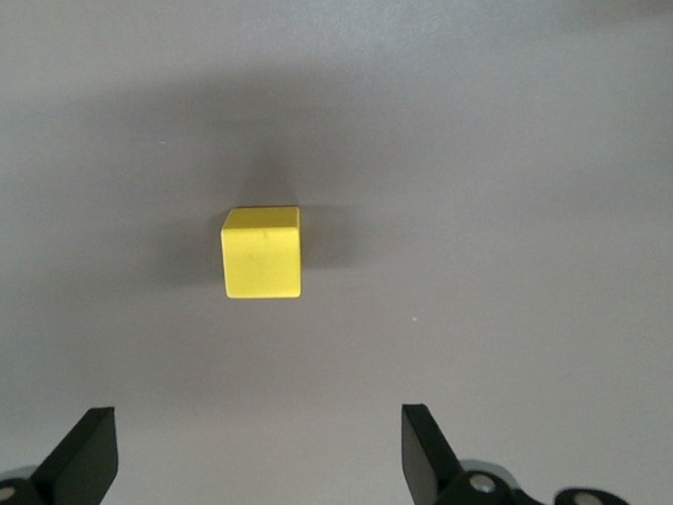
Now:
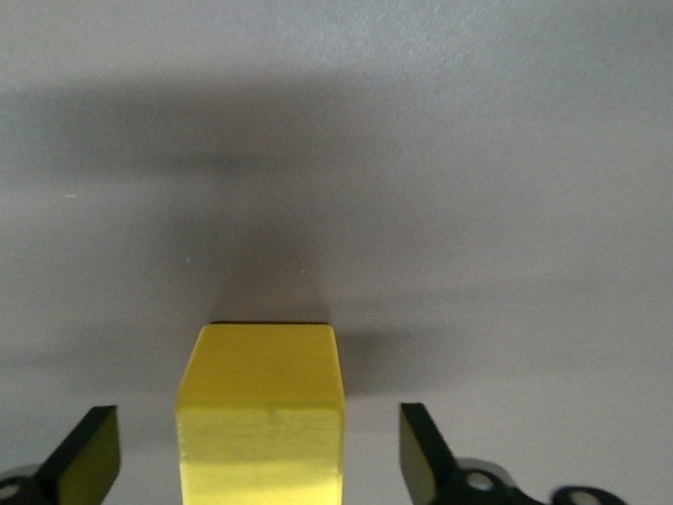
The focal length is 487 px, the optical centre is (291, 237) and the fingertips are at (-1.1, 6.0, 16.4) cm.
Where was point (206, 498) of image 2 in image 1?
[236, 280]
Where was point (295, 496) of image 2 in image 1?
[278, 278]
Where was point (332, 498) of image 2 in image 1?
[295, 278]
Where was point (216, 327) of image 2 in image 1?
[238, 209]
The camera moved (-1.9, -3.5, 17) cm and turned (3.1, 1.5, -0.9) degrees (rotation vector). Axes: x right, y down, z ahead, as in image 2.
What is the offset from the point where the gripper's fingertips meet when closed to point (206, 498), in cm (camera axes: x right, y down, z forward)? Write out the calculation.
Same point in image 1: (236, 280)
Lens distortion: small
With the camera's turn undone = (236, 280) rotated by (-3.1, -1.5, 0.9) degrees = (222, 306)
Shift in y = 306 - 498 = -192 px
Pixels from centre = 306 - 237 = 69 px
Depth = (focal length · move down - pixels from centre · move ahead) / shift = (487 · (-3.5) - 69 · 17) / (-192) = (-1704.5 - 1173) / (-192) = -2877.5 / (-192) = 15.0 cm
Right of the camera = (x - centre x) · depth / focal length = (206 - 291) · 15.0 / 487 = -2.6 cm
Down from the camera = (y - centre y) · depth / focal length = (498 - 237) · 15.0 / 487 = 8.0 cm
From the fingertips = (right, down, depth) - fingertips = (-2.6, 8.0, 15.0) - (-1.1, 6.0, 16.4) = (-1.5, 2.0, -1.4) cm
Between the fingers? no
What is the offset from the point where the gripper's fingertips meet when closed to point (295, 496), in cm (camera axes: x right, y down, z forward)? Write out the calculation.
Same point in image 1: (278, 278)
Lens distortion: small
With the camera's turn undone = (278, 278) rotated by (-3.1, -1.5, 0.9) degrees = (264, 304)
Shift in y = 304 - 496 = -192 px
Pixels from centre = 304 - 237 = 67 px
Depth = (focal length · move down - pixels from centre · move ahead) / shift = (487 · (-3.5) - 67 · 17) / (-192) = (-1704.5 - 1139) / (-192) = -2843.5 / (-192) = 14.8 cm
Right of the camera = (x - centre x) · depth / focal length = (295 - 291) · 14.8 / 487 = 0.1 cm
Down from the camera = (y - centre y) · depth / focal length = (496 - 237) · 14.8 / 487 = 7.9 cm
From the fingertips = (right, down, depth) - fingertips = (0.1, 7.9, 14.8) - (-1.1, 6.0, 16.4) = (1.2, 1.9, -1.6) cm
Between the fingers? no
